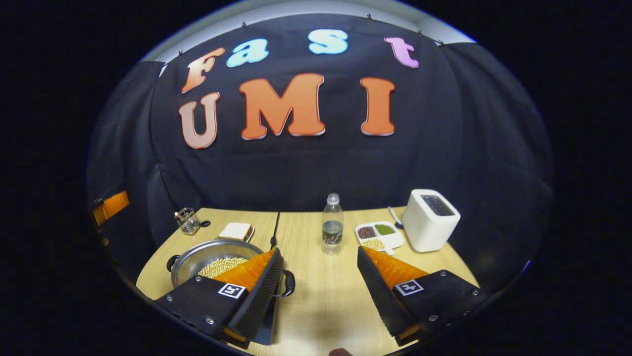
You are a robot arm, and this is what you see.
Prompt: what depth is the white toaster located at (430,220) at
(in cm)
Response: 34 cm

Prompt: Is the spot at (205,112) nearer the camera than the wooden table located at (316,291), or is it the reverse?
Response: the wooden table located at (316,291)

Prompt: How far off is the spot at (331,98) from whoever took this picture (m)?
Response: 0.54 m

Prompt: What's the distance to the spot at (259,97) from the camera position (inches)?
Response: 20 in

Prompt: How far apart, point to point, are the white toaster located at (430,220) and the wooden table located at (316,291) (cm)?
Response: 37 cm

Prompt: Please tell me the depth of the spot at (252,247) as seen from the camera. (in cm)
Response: 34 cm

